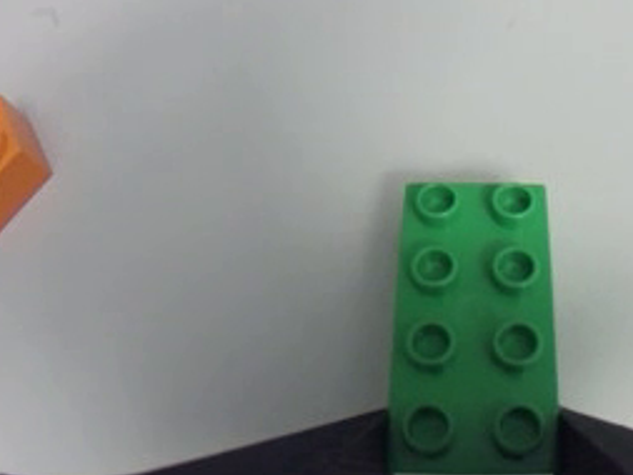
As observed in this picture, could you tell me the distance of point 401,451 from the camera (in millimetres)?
97

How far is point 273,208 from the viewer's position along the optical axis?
0.489 ft

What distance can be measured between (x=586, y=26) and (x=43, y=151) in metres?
0.177

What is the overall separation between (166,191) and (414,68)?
77mm

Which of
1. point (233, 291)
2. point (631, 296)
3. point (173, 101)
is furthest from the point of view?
point (173, 101)

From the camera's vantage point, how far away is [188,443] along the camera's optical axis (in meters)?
0.135

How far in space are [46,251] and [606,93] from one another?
0.171 m

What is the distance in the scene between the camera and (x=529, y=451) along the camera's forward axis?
8.8 centimetres

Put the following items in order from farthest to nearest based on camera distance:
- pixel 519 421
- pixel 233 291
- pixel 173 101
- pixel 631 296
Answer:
1. pixel 173 101
2. pixel 233 291
3. pixel 631 296
4. pixel 519 421

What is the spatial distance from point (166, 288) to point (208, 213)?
0.075ft

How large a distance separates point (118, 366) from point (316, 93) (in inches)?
3.60

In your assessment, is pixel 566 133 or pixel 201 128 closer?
pixel 566 133

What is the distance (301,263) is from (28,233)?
9.4 centimetres

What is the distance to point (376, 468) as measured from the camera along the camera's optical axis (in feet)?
0.303

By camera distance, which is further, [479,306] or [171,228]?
[171,228]

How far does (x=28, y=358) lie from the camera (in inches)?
6.05

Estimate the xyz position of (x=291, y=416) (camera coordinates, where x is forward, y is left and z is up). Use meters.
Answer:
(0.131, 0.007, -0.042)

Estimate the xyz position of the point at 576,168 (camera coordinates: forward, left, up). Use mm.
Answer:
(135, -66, 19)

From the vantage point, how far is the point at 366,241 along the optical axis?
5.54 inches

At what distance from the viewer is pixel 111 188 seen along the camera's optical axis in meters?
0.164

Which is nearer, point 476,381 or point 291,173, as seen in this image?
point 476,381

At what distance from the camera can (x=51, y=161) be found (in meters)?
0.174

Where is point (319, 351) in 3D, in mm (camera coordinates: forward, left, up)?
(135, 0, -27)
